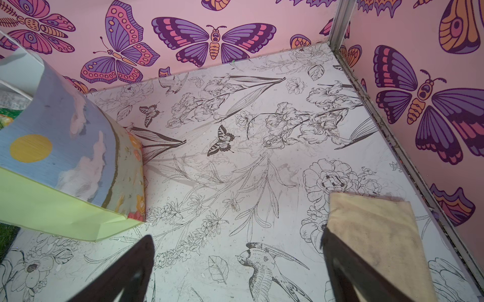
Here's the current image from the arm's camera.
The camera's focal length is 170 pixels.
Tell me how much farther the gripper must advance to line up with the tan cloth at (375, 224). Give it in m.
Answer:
0.142 m
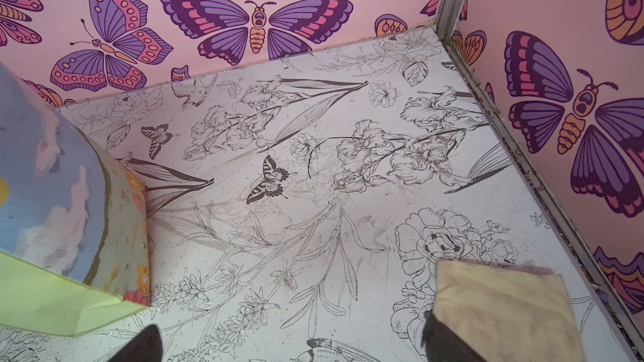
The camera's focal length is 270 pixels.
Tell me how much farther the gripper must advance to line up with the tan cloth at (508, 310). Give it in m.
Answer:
0.144 m
